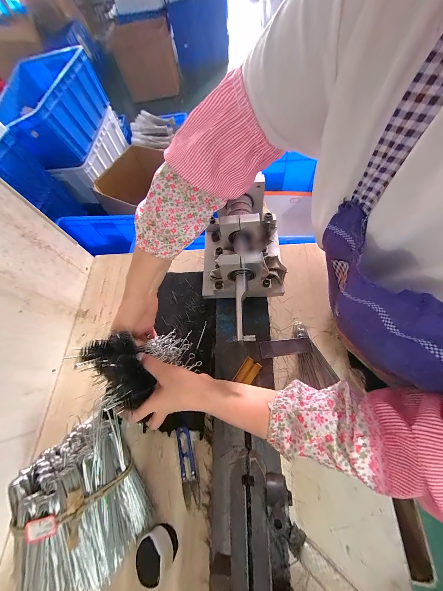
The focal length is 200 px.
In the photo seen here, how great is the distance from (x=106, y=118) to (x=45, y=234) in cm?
139.7

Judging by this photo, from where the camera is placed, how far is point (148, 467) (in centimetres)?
34.0

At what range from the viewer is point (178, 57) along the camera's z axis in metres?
1.68

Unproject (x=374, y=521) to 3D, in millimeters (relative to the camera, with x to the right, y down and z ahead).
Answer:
(219, 323, 285)

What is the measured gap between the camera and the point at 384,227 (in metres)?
0.16

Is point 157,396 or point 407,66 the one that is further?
point 157,396

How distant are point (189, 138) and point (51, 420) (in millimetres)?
543

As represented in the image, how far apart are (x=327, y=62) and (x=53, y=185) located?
148.0 cm

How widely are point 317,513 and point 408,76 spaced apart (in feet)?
1.62

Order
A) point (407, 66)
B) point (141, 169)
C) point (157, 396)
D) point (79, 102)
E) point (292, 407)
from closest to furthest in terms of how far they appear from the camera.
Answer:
point (407, 66) → point (292, 407) → point (157, 396) → point (79, 102) → point (141, 169)

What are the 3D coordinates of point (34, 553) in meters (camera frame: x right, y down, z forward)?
(-0.250, 0.346, 0.267)

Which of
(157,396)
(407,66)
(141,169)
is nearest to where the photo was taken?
(407,66)

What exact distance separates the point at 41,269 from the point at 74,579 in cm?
46.2

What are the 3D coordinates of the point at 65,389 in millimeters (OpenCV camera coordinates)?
(-318, 192, 406)

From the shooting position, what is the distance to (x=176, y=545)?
29.5 cm

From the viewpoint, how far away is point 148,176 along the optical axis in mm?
1535

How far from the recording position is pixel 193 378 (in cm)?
27.5

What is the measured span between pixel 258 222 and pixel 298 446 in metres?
0.28

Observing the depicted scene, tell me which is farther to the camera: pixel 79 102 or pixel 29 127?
pixel 79 102

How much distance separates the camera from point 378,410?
203 mm

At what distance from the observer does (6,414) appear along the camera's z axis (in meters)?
0.32

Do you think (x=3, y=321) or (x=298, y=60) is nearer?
(x=298, y=60)

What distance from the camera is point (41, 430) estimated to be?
378mm
